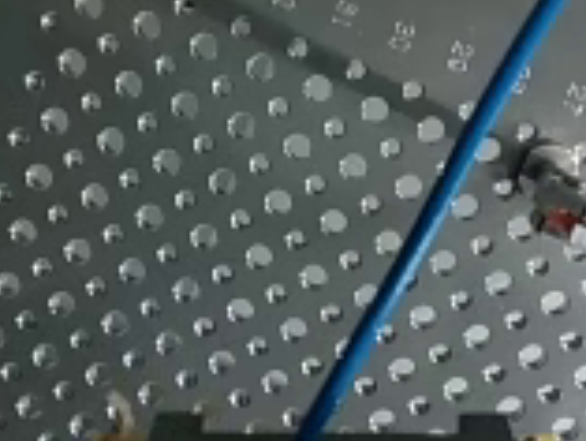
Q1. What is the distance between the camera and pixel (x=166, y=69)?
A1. The depth is 14.9 inches.

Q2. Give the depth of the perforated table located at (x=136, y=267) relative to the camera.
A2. Close to 15.3 inches.

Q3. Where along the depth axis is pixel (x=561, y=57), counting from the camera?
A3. 14.5 inches, roughly.

